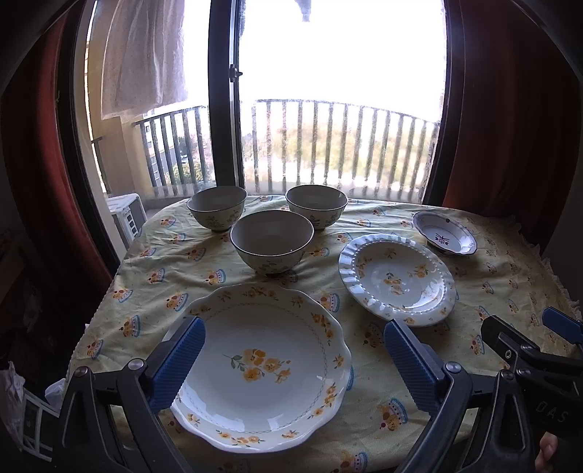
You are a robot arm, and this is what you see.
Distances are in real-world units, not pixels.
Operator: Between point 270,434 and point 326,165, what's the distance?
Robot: Approximately 79.5 cm.
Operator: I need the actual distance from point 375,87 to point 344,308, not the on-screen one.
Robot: About 70.8 cm.
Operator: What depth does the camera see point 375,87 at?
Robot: 55.7 cm from the camera.
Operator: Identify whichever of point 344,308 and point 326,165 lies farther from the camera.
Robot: Point 326,165 is the farther one.
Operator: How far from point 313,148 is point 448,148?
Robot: It comes to 50.6 cm.
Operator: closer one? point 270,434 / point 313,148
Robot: Point 270,434 is closest.
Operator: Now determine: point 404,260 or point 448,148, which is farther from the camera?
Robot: Point 448,148, I'd say.
